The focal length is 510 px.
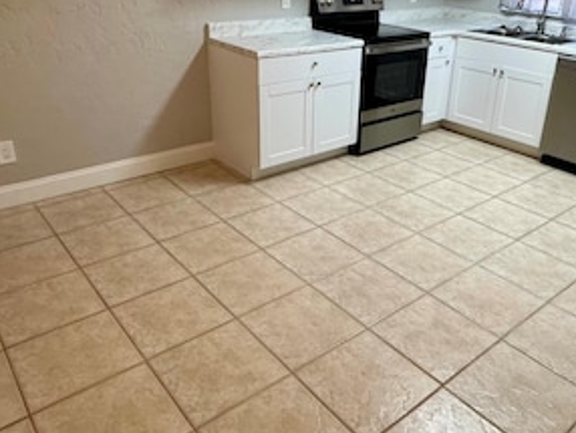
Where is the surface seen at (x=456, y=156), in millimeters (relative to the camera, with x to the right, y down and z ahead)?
(1343, -496, 3926)

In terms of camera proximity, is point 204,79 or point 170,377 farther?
point 204,79

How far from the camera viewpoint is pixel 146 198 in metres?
3.35

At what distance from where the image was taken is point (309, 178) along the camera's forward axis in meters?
3.58

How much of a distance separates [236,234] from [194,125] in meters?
1.21

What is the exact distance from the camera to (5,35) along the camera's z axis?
286cm

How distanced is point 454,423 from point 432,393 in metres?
0.14

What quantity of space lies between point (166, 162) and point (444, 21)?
117 inches

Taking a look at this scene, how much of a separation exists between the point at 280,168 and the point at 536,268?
1.81 metres

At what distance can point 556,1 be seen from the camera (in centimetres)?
391

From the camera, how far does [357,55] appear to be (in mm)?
3515

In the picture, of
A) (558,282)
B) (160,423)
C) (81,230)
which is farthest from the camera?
(81,230)

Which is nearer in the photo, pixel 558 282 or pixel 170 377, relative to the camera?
pixel 170 377

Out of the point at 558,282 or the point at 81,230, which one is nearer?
the point at 558,282

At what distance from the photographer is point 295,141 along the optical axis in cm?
349

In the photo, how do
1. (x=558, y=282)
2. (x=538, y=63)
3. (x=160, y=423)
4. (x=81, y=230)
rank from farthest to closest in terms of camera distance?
(x=538, y=63) > (x=81, y=230) > (x=558, y=282) > (x=160, y=423)

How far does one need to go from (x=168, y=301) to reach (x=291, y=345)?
0.63 metres

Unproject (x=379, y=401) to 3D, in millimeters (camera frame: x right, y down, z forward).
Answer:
(337, 642, 1880)

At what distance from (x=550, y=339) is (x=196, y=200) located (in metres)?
2.14

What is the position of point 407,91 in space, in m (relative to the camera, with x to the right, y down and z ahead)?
(0.97, -1.01, 3.93)

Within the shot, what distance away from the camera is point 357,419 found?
182 centimetres

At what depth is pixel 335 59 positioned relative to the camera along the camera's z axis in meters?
3.43

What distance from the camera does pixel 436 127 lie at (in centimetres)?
447
